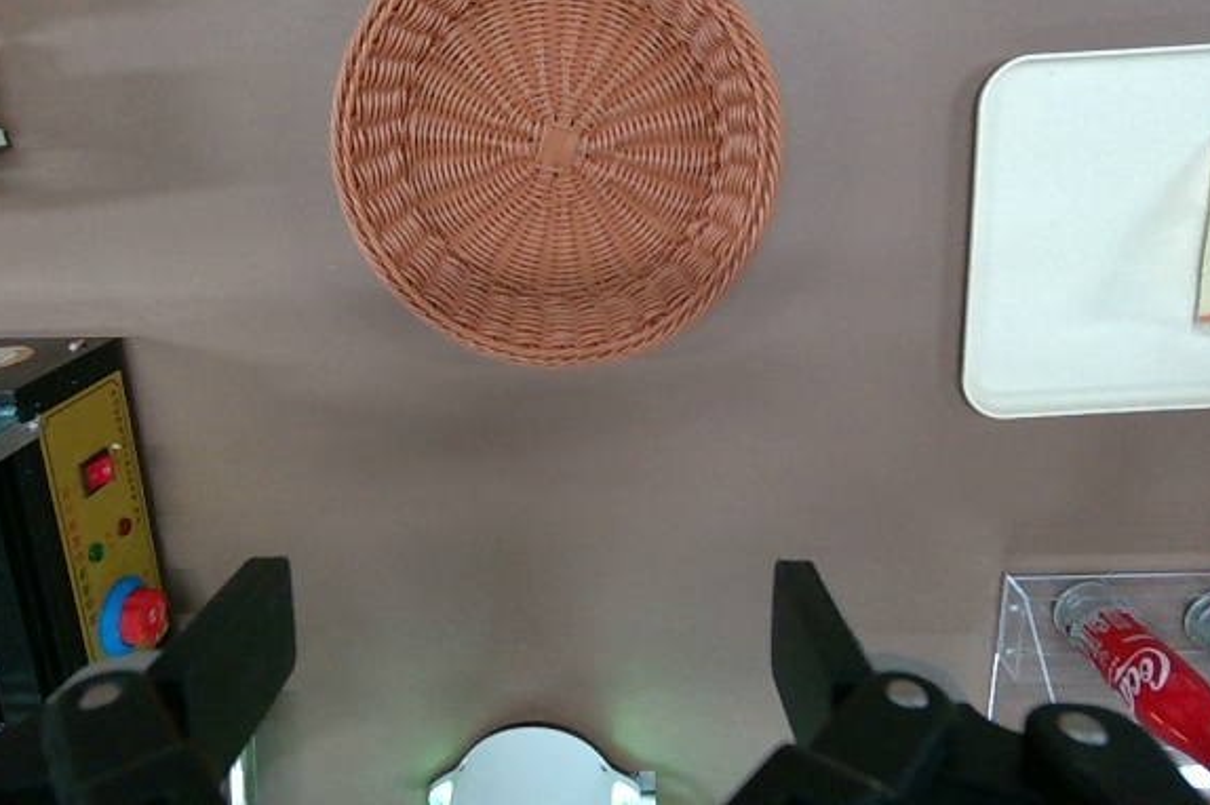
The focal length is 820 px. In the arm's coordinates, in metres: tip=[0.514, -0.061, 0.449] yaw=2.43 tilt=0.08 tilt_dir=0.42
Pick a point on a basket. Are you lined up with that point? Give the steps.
Basket: at (557, 138)
Spot straight below the gripper: (600, 240)
Error right in the picture ~ -0.029 m
Error up in the picture ~ 0.072 m
Picture right, in the arm's axes = (cos(yaw), sin(yaw)) = (cos(2.43), sin(2.43)) = (-0.757, 0.653)
Picture up, in the arm's axes = (-sin(yaw), cos(yaw)) = (-0.653, -0.757)
Move = error right * picture right + error up * picture up = -0.029 * (-0.757, 0.653) + 0.072 * (-0.653, -0.757) = (-0.025, -0.073) m
Target = tip + move = (0.514, -0.061) + (-0.025, -0.073) = (0.489, -0.134) m
Distance to move = sqrt((-0.025)**2 + (-0.073)**2) = 0.077 m
Lined up (within 0.02 m)? 0.077 >= 0.02, so no
